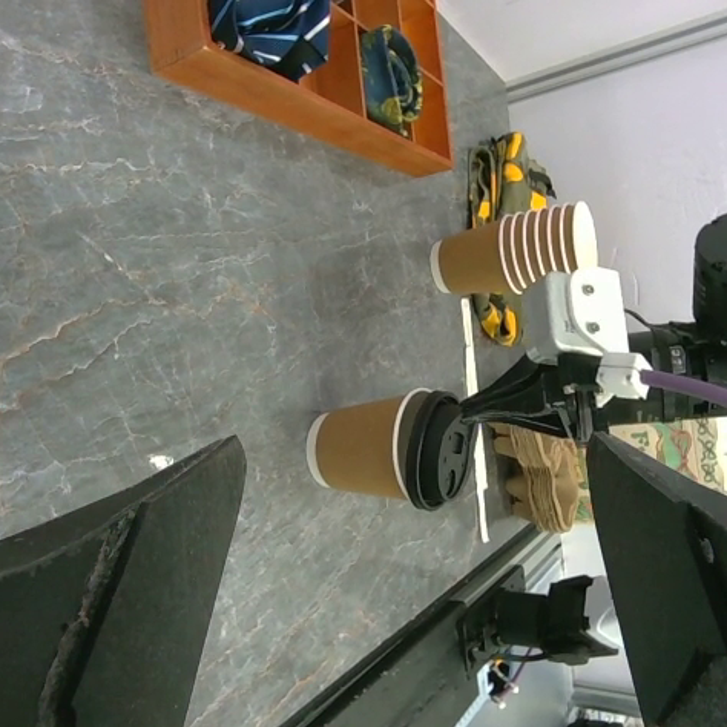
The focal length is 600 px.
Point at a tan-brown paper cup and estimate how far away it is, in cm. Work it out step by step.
Position in the image: (470, 259)
Opposite edges: (471, 230), (475, 292)
Apparent span = sqrt((475 - 471)^2 + (292 - 230)^2) = 62 px
Actual span ≈ 6.9 cm
Distance = focal length * actual span / apparent span = 600 * 6.9 / 62 = 66.8 cm
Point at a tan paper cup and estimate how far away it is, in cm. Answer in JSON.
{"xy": [355, 453], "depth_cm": 43.7}
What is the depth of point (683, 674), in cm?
9.5
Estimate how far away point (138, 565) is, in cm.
9.3
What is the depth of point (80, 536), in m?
0.084
